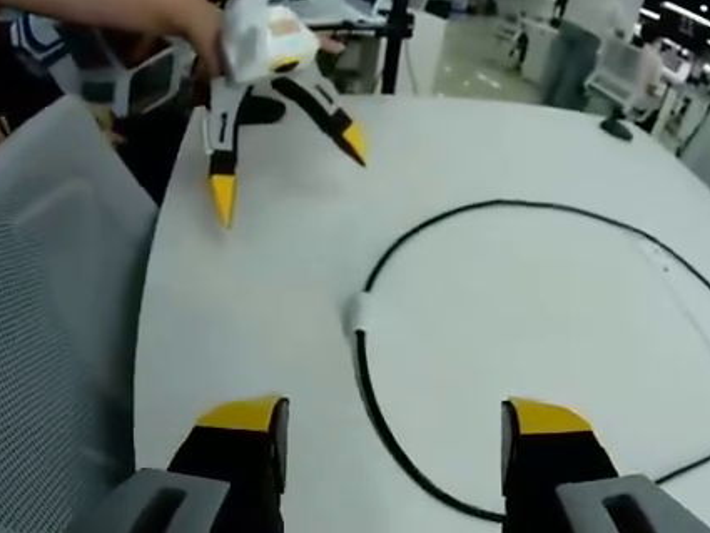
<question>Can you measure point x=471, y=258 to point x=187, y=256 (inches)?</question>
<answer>10.7 inches</answer>
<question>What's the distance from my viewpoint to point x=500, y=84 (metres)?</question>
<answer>3.251 metres</answer>
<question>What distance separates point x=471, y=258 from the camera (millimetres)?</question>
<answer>335 millimetres</answer>
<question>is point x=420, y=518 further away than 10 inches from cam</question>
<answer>no</answer>
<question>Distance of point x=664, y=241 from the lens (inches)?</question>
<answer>15.2 inches</answer>
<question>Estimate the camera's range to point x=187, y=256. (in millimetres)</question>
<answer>306 millimetres</answer>
